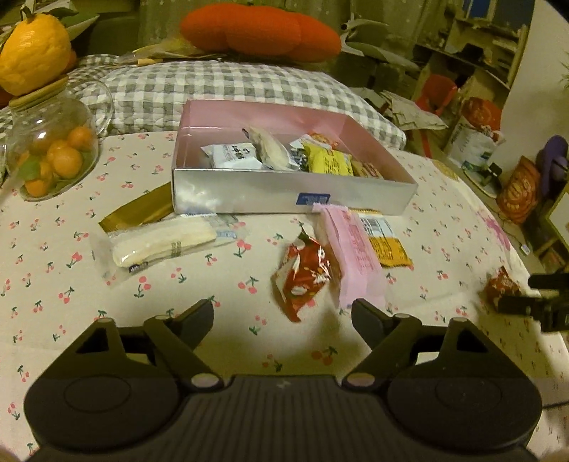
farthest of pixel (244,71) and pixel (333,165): Pixel (244,71)
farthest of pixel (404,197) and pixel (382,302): Pixel (404,197)
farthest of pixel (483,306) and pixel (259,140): Pixel (259,140)
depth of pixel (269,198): 23.0 centimetres
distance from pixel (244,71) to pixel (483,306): 47.8 centimetres
